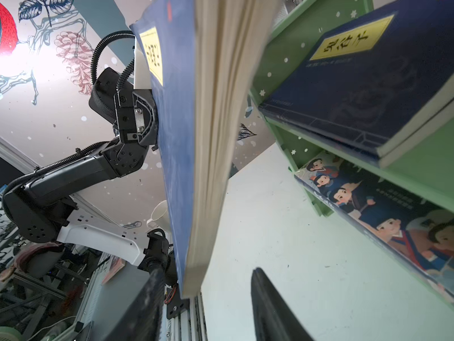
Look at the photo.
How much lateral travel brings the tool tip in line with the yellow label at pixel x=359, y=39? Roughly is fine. right by 16 cm
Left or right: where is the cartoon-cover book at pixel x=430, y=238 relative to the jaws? right
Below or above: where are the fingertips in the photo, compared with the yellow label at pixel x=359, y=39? below
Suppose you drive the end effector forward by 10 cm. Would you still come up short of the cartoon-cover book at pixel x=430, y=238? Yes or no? no
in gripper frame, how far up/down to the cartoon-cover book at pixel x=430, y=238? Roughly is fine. down by 5 cm
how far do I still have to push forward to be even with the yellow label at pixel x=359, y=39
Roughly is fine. approx. 17 cm
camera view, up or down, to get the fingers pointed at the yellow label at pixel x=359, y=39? up
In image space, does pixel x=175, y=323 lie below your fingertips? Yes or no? yes
